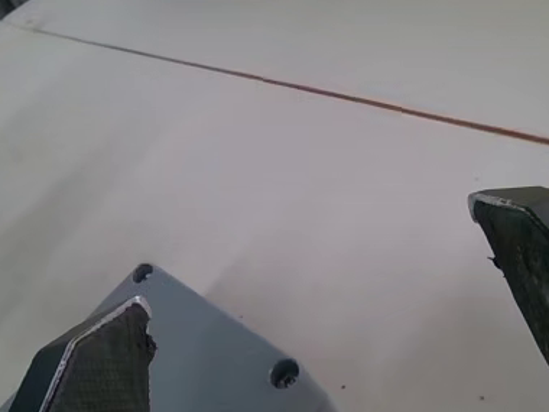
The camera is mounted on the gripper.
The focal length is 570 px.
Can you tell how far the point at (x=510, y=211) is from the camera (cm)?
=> Somewhere near 8 centimeters.
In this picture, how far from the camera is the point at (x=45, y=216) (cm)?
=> It's 29 centimeters away.
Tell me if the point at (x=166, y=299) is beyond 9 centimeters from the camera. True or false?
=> true
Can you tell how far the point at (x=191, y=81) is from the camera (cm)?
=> Around 35 centimeters.
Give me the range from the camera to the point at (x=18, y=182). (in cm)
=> It's 32 centimeters away.
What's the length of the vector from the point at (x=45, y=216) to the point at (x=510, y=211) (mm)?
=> Roughly 257 millimeters in a straight line.
